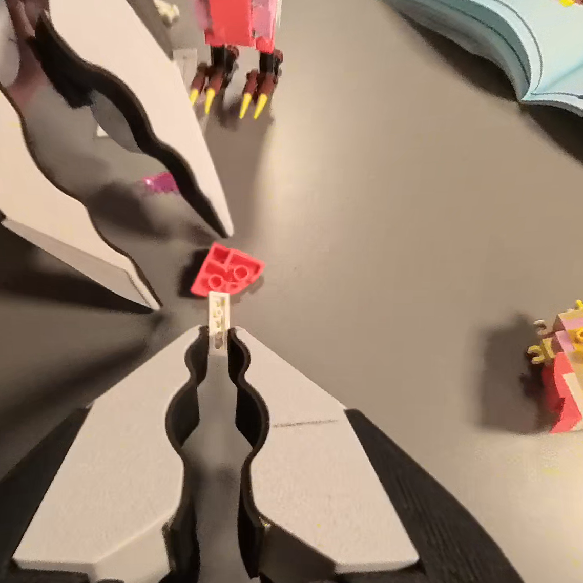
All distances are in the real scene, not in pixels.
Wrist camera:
The direct distance between the spot at (555,395) and the spot at (281,52) works out to 8.3 inches.
From the lens, the spot at (4,311) is about 6.3 inches away.
The spot at (568,443) is at a depth of 6.5 inches.
Of the spot at (281,52) and the spot at (555,395), the one sitting further away is the spot at (281,52).
The spot at (173,531) has a depth from the camera of 2.4 inches.
A string stretched from the spot at (173,531) to the spot at (226,454) would measure 3.4 inches.
From the viewpoint of this photo, the spot at (11,73) is 5.9 inches away.
